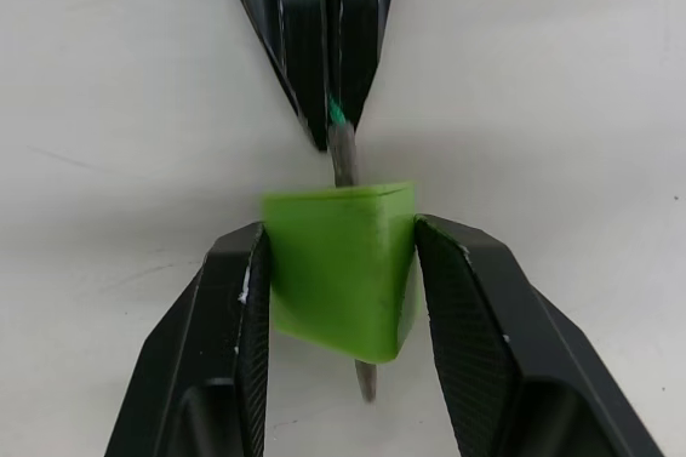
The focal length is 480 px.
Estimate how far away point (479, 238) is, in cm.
7.8
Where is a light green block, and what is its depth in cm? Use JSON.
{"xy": [342, 240], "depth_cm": 8.5}
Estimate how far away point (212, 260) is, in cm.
7.5
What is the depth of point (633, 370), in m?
0.105
